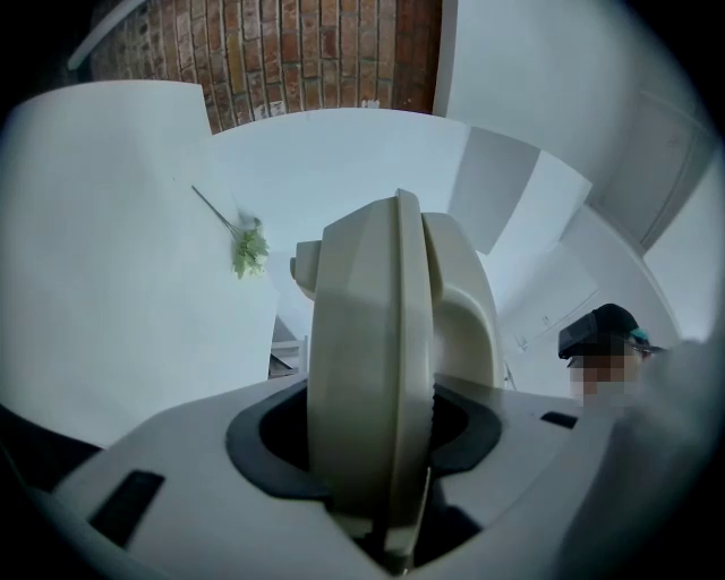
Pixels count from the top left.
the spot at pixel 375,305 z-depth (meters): 0.076
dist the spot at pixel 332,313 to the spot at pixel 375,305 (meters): 0.020
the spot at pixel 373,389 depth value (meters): 0.064
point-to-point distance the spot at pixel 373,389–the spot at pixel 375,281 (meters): 0.047
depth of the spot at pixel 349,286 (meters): 0.081
